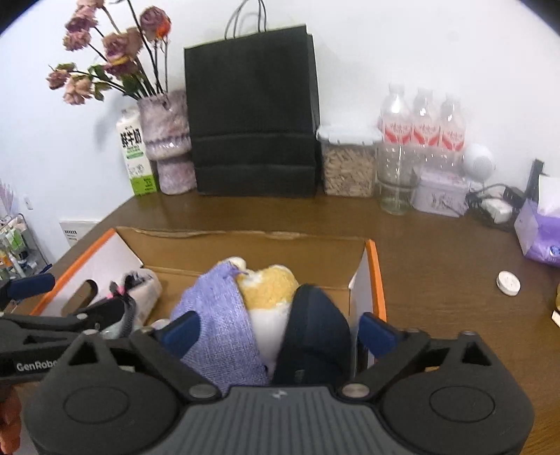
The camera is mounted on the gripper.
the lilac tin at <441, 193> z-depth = 402 mm
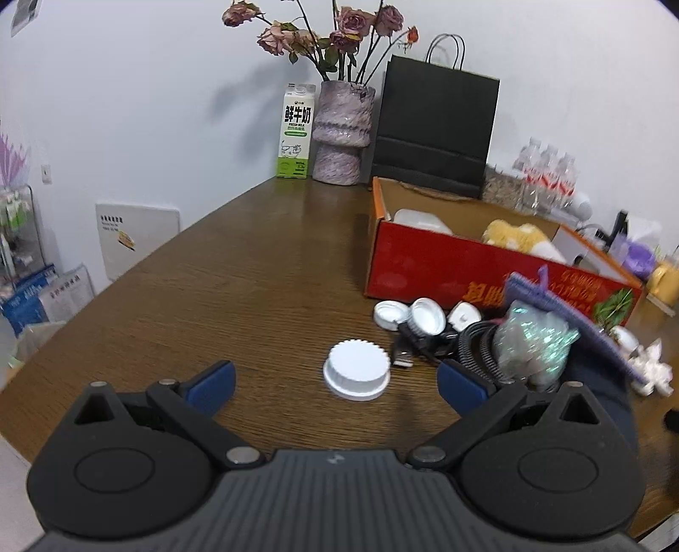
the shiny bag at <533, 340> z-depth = 174 mm
